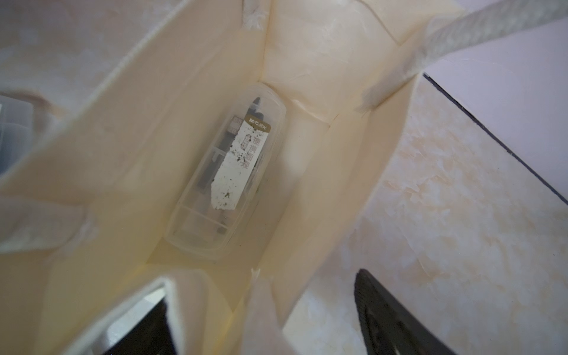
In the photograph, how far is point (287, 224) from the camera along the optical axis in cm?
20.0

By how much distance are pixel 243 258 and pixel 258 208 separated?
0.05 meters

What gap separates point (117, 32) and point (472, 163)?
51.4cm

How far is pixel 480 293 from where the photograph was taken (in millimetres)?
270

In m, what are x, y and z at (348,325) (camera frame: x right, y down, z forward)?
(0.075, 0.150, 0.208)

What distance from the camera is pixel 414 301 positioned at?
0.779ft

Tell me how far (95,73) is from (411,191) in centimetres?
38.8

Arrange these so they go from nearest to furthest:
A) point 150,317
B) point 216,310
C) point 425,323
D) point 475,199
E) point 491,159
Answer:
point 150,317 → point 216,310 → point 425,323 → point 475,199 → point 491,159

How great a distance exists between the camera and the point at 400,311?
68mm

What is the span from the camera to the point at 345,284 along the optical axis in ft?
0.71

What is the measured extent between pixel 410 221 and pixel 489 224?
154 millimetres

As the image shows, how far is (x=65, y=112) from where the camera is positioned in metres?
0.18

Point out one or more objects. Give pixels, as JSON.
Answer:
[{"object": "canvas bag", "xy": [139, 138]}]

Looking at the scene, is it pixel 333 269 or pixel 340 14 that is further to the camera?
pixel 333 269

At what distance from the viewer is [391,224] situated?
0.25 meters

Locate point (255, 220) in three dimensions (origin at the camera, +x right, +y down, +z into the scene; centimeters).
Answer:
(-2.3, 4.5, 20.1)

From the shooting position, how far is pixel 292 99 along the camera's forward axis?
23.4cm

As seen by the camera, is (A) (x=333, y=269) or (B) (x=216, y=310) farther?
(A) (x=333, y=269)
